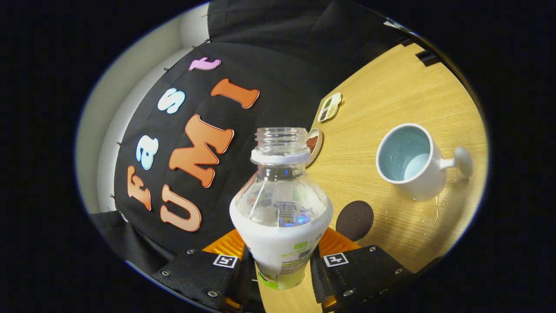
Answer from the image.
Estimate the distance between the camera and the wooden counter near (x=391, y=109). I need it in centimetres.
It's 27.6 centimetres away.
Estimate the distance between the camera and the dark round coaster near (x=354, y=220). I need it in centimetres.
It's 26.0 centimetres away.
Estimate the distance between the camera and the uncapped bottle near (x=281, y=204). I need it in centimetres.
It's 7.3 centimetres away.
